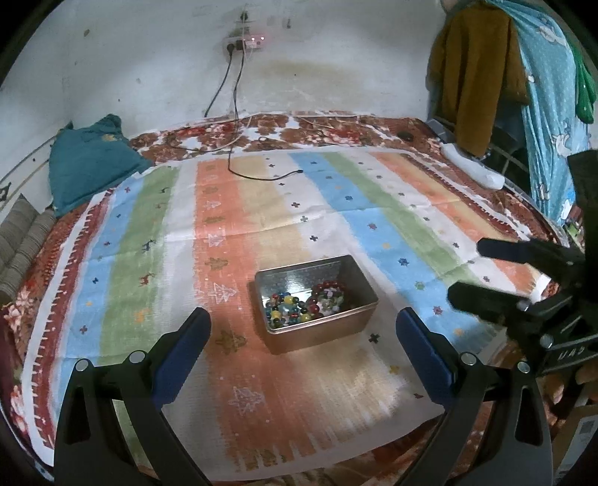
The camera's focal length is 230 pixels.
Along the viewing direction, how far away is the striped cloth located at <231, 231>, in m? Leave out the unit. 0.441
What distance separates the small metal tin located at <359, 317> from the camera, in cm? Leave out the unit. 27.1
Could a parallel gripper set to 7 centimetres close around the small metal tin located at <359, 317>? No
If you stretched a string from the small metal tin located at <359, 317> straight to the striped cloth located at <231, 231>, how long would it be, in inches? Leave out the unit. 11.6
